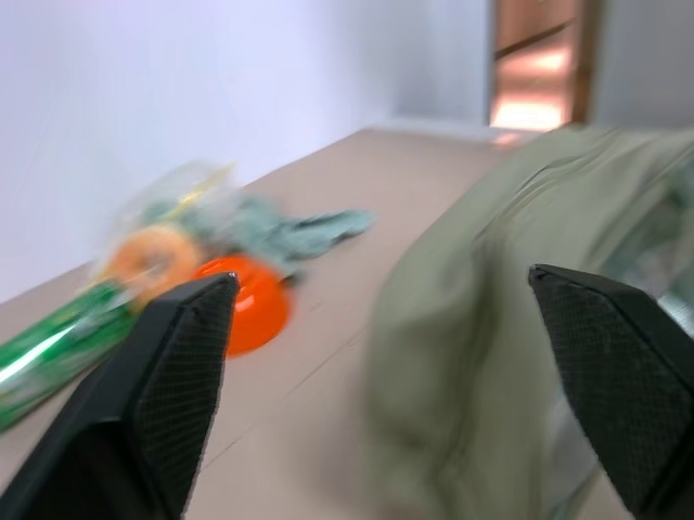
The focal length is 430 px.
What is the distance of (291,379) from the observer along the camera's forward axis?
33.2 centimetres

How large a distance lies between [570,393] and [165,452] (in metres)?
0.078

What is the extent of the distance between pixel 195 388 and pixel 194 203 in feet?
1.303

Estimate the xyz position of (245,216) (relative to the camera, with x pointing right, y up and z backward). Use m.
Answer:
(-0.118, 0.052, -0.491)

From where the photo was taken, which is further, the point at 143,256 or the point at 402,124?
the point at 402,124

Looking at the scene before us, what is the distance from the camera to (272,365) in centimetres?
34.9

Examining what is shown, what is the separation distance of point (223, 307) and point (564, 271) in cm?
7.7

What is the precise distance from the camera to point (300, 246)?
467 mm

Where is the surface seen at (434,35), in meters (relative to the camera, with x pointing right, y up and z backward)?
(0.195, 0.514, -0.958)

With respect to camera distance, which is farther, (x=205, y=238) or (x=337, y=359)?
(x=205, y=238)

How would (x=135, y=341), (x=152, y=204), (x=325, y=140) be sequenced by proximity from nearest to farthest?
1. (x=135, y=341)
2. (x=152, y=204)
3. (x=325, y=140)

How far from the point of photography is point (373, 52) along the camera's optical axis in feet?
2.740

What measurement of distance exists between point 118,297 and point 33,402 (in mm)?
103

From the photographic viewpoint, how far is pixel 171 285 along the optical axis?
0.400m

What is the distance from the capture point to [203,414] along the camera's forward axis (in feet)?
0.257

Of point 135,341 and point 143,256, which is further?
point 143,256

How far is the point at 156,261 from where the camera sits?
0.403 m

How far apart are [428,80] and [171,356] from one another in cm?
103.8

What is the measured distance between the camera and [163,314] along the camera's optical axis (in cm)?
7.3

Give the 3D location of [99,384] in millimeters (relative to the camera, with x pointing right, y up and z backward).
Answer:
(-36, -18, -60)

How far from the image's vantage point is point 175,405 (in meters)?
0.067

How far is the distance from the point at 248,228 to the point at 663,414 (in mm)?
443

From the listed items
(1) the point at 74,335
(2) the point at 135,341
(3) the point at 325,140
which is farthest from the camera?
(3) the point at 325,140
